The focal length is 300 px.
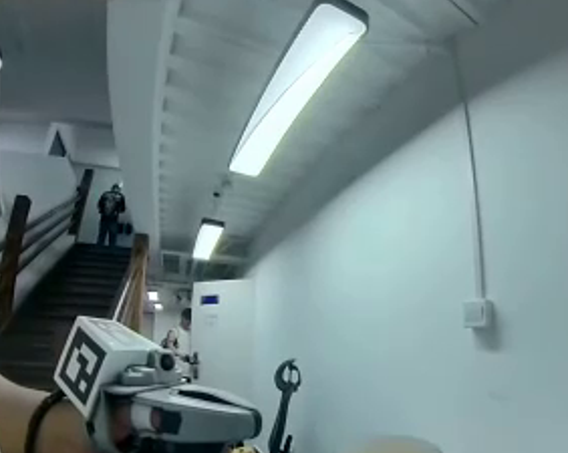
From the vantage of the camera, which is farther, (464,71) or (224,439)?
(464,71)

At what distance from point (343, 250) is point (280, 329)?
1182 mm

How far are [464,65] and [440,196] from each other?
640 millimetres

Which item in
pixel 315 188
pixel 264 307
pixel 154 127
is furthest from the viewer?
pixel 264 307

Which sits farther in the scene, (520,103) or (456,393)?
(520,103)

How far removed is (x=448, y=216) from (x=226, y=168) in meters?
2.09

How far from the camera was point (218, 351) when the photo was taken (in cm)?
342.5

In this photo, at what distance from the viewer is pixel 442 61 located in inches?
53.71

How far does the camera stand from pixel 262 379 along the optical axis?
2929 mm

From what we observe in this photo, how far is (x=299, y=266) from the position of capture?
2467 mm

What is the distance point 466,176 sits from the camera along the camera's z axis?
104.0 centimetres

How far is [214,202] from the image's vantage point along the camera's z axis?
11.208 feet

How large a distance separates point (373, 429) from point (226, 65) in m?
2.06

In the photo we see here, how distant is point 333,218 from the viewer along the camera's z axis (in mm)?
2052

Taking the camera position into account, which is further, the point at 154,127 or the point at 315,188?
the point at 315,188

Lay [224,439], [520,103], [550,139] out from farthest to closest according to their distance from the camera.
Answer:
[520,103] > [550,139] > [224,439]

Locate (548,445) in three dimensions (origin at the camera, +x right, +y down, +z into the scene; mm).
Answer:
(680, 558, 449)

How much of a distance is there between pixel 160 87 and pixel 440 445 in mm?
2210

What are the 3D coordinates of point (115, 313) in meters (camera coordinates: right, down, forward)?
(-1.271, 0.558, 2.227)

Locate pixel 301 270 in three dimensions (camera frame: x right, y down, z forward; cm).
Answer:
(12.6, 33.8, 240.3)

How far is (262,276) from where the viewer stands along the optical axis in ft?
11.40

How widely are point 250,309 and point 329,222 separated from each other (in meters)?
2.01

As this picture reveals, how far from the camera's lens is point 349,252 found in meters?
1.75
